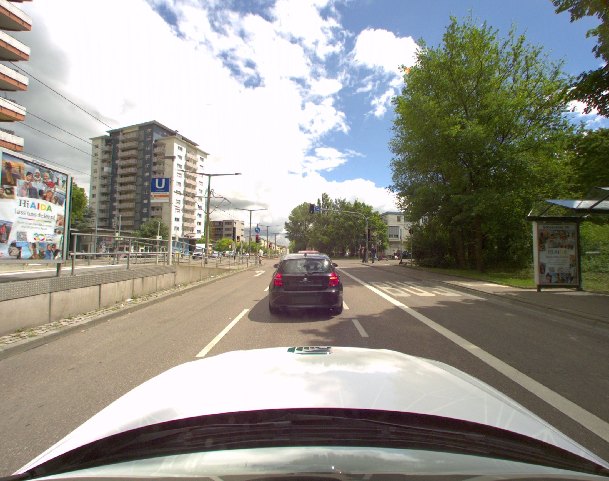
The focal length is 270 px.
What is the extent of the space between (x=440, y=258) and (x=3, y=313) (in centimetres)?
2100

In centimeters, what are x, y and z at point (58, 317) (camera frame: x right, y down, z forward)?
(-485, 151, 531)

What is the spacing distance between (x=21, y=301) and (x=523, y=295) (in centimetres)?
1143

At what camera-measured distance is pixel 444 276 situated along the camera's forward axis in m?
13.2

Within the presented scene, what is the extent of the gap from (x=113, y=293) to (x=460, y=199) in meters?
13.8

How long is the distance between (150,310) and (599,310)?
1011 cm

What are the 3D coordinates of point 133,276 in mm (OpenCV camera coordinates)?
(-4759, 1002, 7520)

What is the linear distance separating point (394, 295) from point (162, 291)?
763 centimetres

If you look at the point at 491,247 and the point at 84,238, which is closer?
the point at 84,238

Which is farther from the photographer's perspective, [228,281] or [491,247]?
[491,247]

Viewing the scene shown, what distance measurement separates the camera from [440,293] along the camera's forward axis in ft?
28.8

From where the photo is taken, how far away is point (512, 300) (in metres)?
7.15

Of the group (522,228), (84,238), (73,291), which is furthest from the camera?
(522,228)

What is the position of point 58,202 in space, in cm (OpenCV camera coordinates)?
(-486, -74, 536)

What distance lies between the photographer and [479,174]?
44.9ft

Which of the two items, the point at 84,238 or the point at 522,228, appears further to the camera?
the point at 522,228

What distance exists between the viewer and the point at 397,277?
45.1 ft

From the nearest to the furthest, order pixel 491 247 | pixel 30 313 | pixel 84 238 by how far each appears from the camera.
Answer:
pixel 30 313, pixel 84 238, pixel 491 247

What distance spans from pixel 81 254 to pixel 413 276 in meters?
13.3

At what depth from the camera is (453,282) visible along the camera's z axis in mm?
10286

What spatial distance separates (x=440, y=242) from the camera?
19.3 m

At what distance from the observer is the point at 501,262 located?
1813cm

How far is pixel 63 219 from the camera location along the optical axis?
18.0ft
